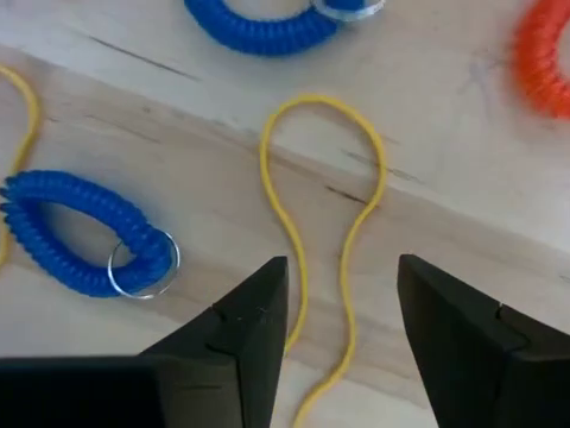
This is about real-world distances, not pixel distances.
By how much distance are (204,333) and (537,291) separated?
10.6 cm

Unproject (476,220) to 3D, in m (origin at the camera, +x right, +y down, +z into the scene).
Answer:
(0.059, 0.002, 0.115)

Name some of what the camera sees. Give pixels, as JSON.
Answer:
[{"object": "thin yellow rubber band", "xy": [382, 170]}, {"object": "key ring", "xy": [87, 232]}]

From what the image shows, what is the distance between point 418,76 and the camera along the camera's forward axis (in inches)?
4.32

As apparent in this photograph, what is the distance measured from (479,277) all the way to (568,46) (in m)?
0.07

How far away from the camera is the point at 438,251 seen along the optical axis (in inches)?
4.71

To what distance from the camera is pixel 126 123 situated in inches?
5.12

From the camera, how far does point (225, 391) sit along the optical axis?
0.170 ft

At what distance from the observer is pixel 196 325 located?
6.8 cm

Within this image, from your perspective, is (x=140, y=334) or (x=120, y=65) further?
(x=140, y=334)

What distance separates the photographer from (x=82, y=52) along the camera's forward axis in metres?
0.13

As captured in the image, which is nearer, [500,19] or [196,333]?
[196,333]

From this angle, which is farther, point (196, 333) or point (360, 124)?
point (360, 124)

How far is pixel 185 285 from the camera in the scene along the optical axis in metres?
0.14

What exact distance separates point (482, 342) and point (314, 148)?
7.5 centimetres

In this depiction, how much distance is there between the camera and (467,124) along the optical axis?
0.360ft

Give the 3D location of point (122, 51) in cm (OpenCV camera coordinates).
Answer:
(-5.1, -5.1, 12.5)

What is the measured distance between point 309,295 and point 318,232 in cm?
2.2
